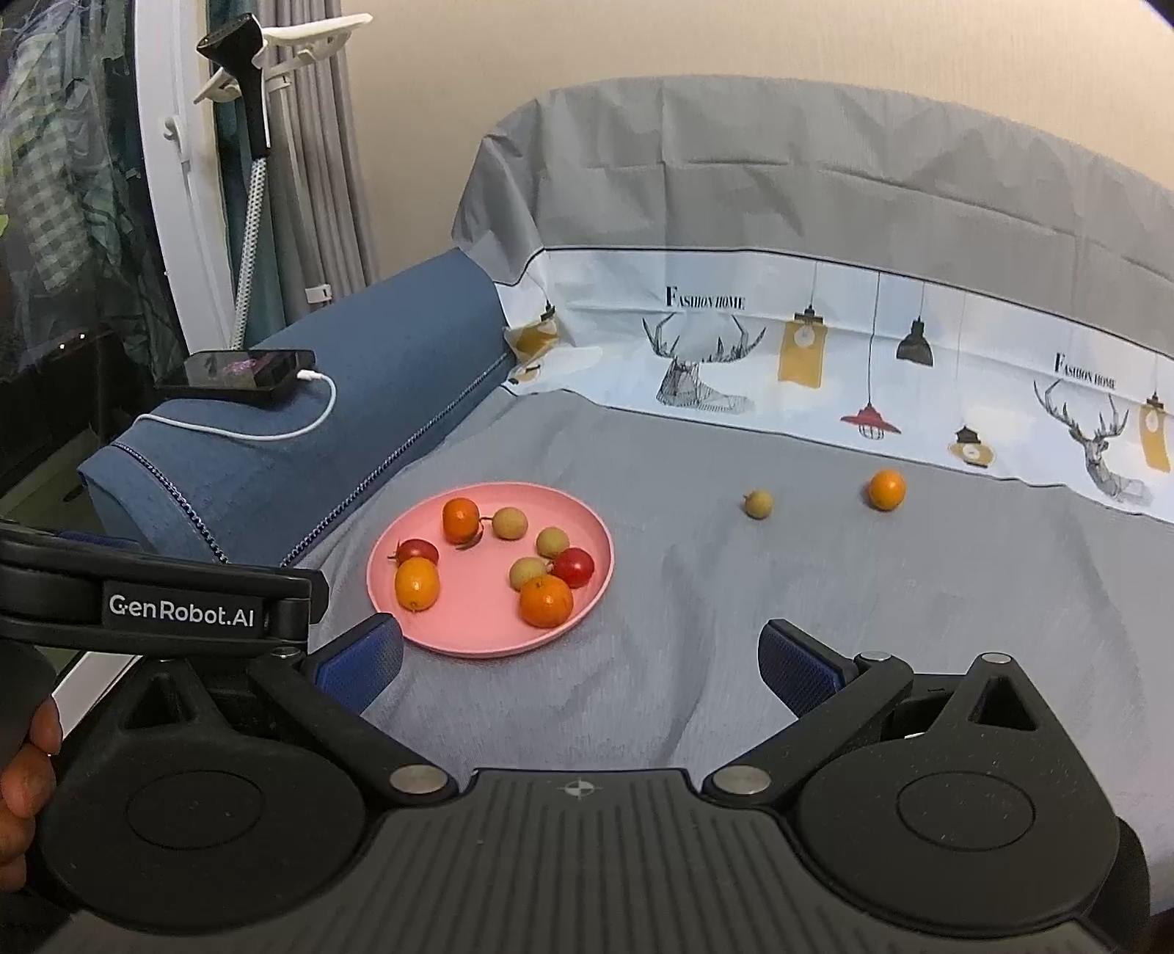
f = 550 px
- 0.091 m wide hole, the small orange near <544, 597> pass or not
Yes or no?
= Yes
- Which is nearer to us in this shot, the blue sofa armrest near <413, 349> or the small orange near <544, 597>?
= small orange
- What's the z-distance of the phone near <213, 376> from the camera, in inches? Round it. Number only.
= 16
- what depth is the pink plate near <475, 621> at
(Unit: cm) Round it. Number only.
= 40
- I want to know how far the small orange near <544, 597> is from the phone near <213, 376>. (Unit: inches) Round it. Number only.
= 14
